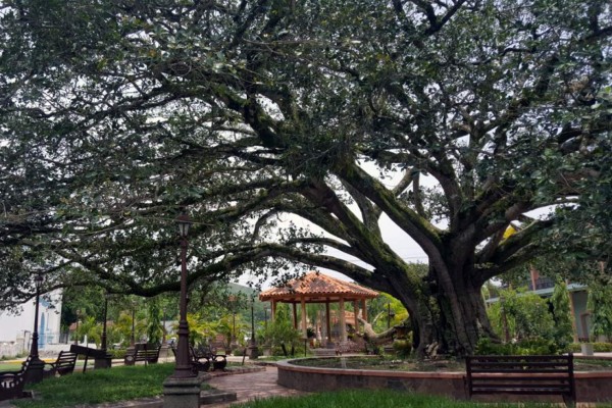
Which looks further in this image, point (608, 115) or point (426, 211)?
point (426, 211)

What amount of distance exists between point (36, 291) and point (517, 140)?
1347 centimetres

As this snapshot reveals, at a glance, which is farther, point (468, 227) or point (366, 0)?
point (468, 227)

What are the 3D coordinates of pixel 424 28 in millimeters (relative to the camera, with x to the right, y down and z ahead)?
(2219, -3286, 9750)

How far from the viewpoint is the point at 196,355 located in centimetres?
1766

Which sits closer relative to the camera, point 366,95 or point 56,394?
point 366,95

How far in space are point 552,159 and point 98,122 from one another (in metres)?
7.03

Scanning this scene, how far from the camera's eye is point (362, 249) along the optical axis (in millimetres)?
13469

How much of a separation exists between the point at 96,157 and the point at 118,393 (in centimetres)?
497

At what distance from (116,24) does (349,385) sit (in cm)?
748

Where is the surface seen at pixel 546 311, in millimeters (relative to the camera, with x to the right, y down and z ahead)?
(12890, 5775, 28016)

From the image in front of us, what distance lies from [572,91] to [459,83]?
1.84 m

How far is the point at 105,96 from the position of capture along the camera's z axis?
8.55 meters

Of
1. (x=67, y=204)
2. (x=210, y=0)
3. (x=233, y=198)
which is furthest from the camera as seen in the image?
(x=233, y=198)

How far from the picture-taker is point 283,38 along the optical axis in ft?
29.0

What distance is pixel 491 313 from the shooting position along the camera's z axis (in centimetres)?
3091

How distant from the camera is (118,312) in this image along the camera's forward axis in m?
38.1

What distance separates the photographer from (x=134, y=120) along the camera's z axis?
349 inches

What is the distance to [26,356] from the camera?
37062 millimetres

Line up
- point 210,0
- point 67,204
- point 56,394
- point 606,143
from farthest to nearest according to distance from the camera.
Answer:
1. point 56,394
2. point 210,0
3. point 67,204
4. point 606,143

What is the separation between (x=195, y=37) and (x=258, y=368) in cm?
1415

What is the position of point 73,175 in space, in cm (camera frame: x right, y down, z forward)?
(-404, -49, 909)

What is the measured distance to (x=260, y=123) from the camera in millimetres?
10000
